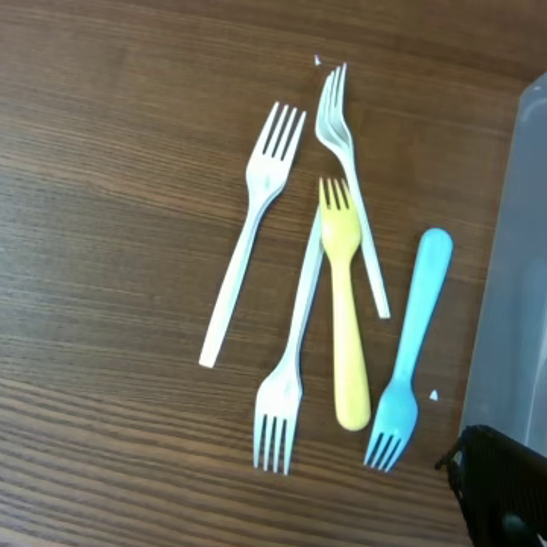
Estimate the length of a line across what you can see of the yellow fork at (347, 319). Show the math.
Physical size ≈ 15.5 cm
Opposite edges: (337, 181), (356, 428)
Apparent size = sqrt((356 - 337)^2 + (428 - 181)^2) = 248 px
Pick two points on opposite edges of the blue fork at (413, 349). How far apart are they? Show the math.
Physical size ≈ 15.5 cm
Opposite edges: (382, 469), (444, 231)
Apparent size = sqrt((444 - 382)^2 + (469 - 231)^2) = 246 px
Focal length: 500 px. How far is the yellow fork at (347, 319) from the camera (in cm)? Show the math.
Depth = focal length * physical size / apparent size = 500 * 15.5 / 248 = 31.2 cm
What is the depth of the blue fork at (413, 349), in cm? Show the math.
Depth = focal length * physical size / apparent size = 500 * 15.5 / 246 = 31.5 cm
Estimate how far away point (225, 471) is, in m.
0.292
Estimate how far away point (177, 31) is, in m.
0.327
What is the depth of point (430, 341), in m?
0.313
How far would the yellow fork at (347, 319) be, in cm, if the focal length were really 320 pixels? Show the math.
Depth = focal length * physical size / apparent size = 320 * 15.5 / 248 = 20.0 cm
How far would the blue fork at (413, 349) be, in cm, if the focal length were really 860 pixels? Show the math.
Depth = focal length * physical size / apparent size = 860 * 15.5 / 246 = 54.2 cm
